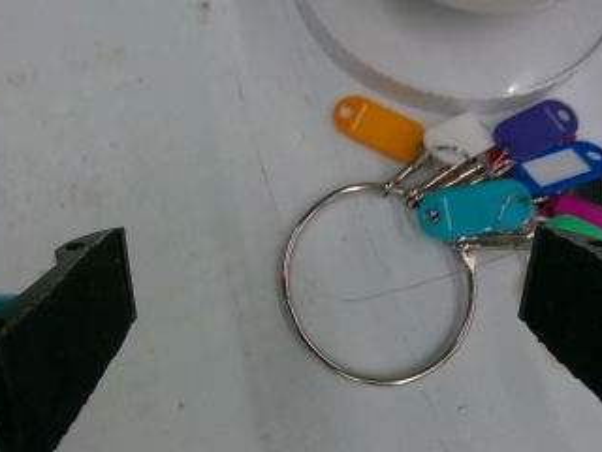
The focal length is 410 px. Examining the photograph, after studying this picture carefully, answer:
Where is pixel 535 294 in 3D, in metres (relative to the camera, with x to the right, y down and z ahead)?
(0.050, 0.015, 0.089)

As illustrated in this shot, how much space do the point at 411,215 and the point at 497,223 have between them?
36mm

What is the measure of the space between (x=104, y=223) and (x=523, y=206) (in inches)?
7.24

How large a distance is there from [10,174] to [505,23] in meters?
0.24

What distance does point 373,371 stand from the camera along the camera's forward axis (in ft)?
0.58

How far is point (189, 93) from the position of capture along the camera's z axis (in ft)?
0.65

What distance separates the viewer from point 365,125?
195 mm

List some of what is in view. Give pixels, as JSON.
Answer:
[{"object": "key ring", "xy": [379, 283]}]

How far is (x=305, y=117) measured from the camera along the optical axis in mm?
198

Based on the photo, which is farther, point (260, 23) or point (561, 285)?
point (260, 23)

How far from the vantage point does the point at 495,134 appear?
189 mm

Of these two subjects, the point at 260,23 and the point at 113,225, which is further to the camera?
the point at 260,23

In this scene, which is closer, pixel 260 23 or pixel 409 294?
pixel 409 294

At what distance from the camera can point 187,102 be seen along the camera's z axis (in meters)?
0.20

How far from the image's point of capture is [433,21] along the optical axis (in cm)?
19.6

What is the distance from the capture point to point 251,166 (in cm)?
19.2

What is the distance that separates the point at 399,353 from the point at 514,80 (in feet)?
0.44

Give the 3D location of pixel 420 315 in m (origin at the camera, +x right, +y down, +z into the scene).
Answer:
(0.052, 0.039, 0.182)
